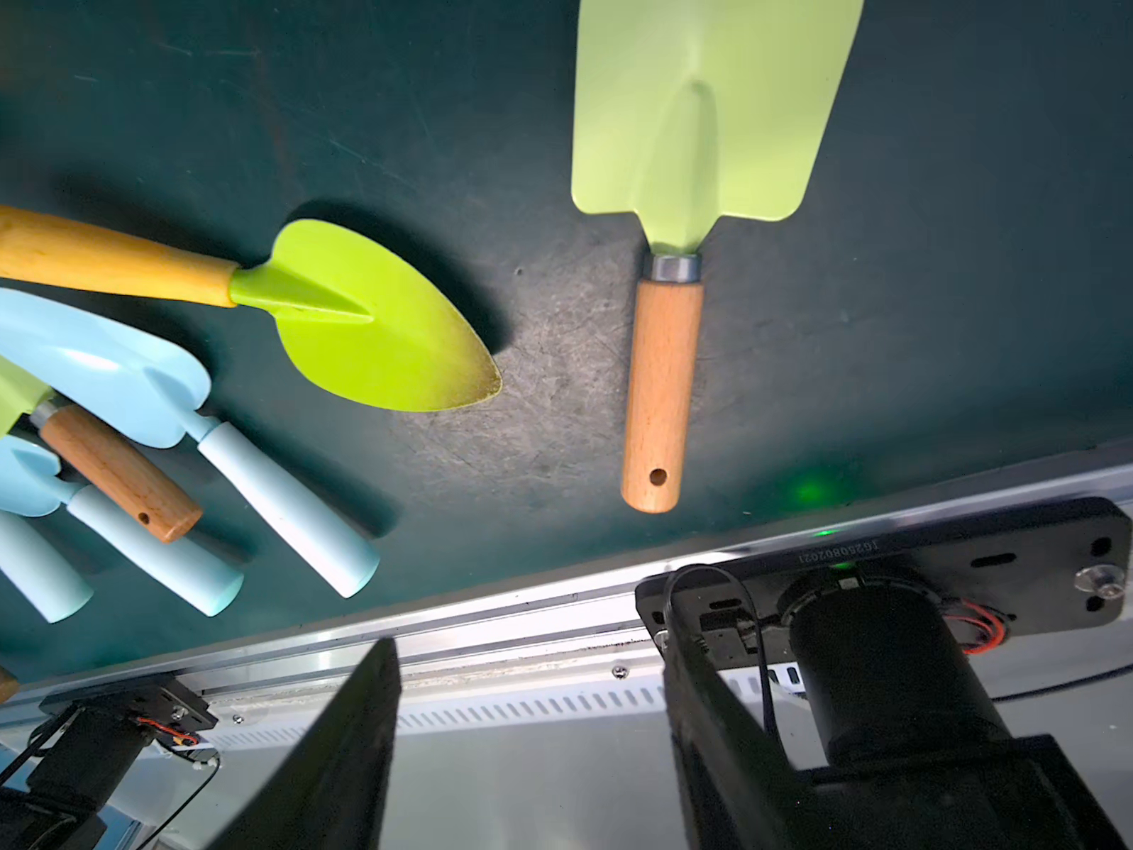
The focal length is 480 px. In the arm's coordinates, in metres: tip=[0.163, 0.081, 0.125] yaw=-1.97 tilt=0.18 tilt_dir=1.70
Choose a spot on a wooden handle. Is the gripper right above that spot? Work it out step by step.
Wooden handle: at (665, 384)
Spot straight below the gripper: (582, 368)
Gap right in the image ≈ 0.030 m
Gap up in the image ≈ 0.008 m, ignoring height (the point only appears below the landing spot because of the viewpoint)
Image right, in the arm's axes = (cos(yaw), sin(yaw)) = (cos(-1.97), sin(-1.97)) = (-0.389, -0.921)
Image up, in the arm's axes = (-sin(yaw), cos(yaw)) = (0.921, -0.389)
Move = gap right × image right + gap up × image up = 0.030 × (-0.389, -0.921) + 0.008 × (0.921, -0.389) = (-0.004, -0.031) m
Goal = tip + move = (0.163, 0.081) + (-0.004, -0.031) = (0.159, 0.050) m
Length of the move = √((-0.004)² + (-0.031)²) = 0.031 m
Lined up (within 0.02 m)? 0.031 ≥ 0.02, so no
